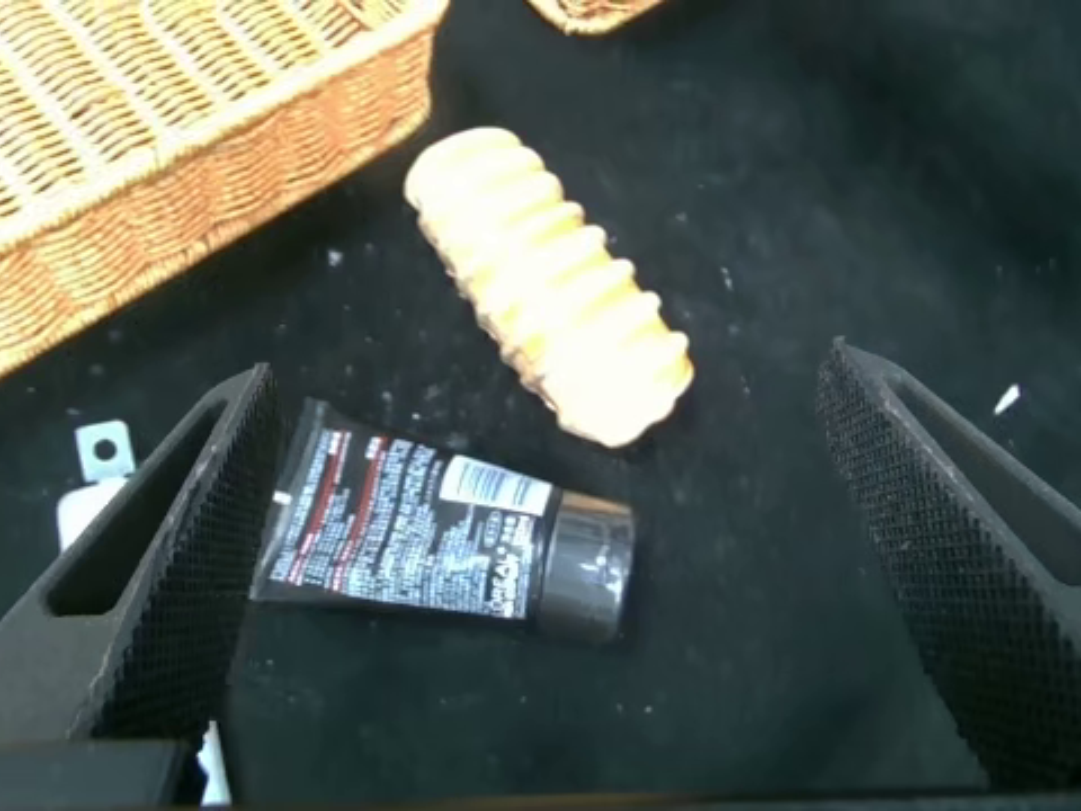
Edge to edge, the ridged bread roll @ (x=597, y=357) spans 6.1 cm.
